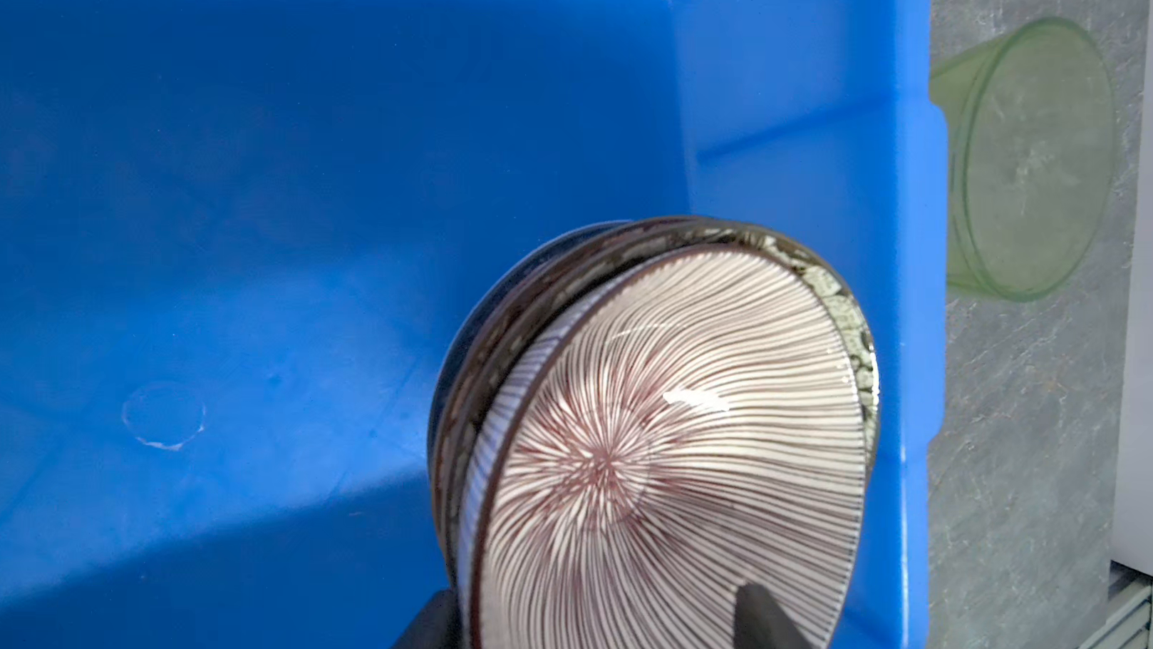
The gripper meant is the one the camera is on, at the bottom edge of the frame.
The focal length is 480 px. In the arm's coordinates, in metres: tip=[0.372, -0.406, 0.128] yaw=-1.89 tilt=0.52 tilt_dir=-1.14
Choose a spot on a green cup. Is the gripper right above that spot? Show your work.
Green cup: at (1023, 160)
Going straight down, the gripper lands at: (539, 540)
Gap right in the picture ≈ 0.156 m
Gap up in the picture ≈ 0.097 m
Picture right, in the arm's axes = (cos(yaw), sin(yaw)) = (cos(-1.89), sin(-1.89)) = (-0.314, -0.949)
Picture up, in the arm's axes = (-sin(yaw), cos(yaw)) = (0.949, -0.314)
Move = gap right × picture right + gap up × picture up = 0.156 × (-0.314, -0.949) + 0.097 × (0.949, -0.314) = (0.043, -0.179) m
New position = tip + move = (0.372, -0.406) + (0.043, -0.179) = (0.415, -0.585) m
Distance to move = √(0.043² + (-0.179)²) = 0.184 m
Lined up (within 0.02 m)? 0.184 ≥ 0.02, so no
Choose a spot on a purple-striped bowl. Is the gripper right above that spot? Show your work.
Purple-striped bowl: at (638, 478)
Going straight down, the gripper lands at: (539, 540)
Gap right in the picture ≈ 0.033 m
Gap up in the picture ≈ 0.008 m
Picture right, in the arm's axes = (cos(yaw), sin(yaw)) = (cos(-1.89), sin(-1.89)) = (-0.314, -0.949)
Picture up, in the arm's axes = (-sin(yaw), cos(yaw)) = (0.949, -0.314)
Move = gap right × picture right + gap up × picture up = 0.033 × (-0.314, -0.949) + 0.008 × (0.949, -0.314) = (-0.003, -0.034) m
New position = tip + move = (0.372, -0.406) + (-0.003, -0.034) = (0.369, -0.440) m
Distance to move = √((-0.003)² + (-0.034)²) = 0.034 m
Lined up (within 0.02 m)? 0.034 ≥ 0.02, so no
